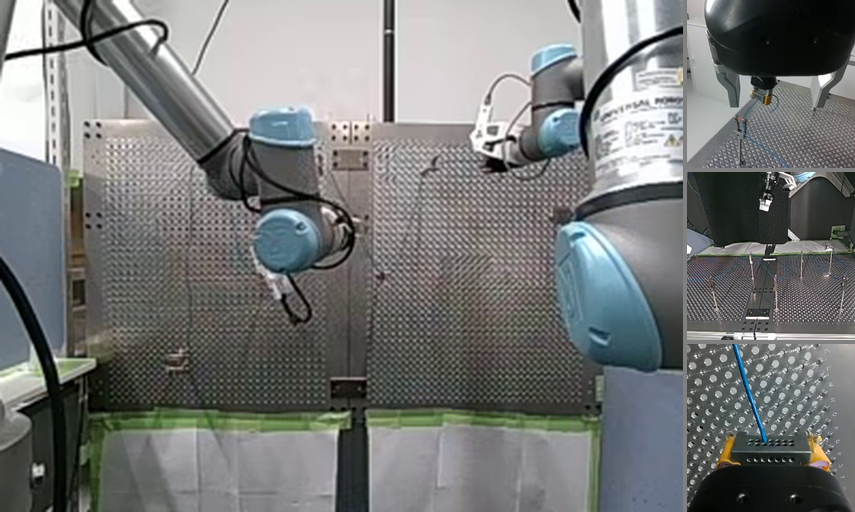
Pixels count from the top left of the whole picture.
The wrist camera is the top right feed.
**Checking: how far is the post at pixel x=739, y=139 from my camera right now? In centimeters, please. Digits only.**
55

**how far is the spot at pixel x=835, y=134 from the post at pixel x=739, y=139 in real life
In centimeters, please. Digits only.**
35

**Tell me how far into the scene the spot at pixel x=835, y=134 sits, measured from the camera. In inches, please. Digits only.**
29

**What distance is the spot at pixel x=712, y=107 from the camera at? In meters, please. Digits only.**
1.91

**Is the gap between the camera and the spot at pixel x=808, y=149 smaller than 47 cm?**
no

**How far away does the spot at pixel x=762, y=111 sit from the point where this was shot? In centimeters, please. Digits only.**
82

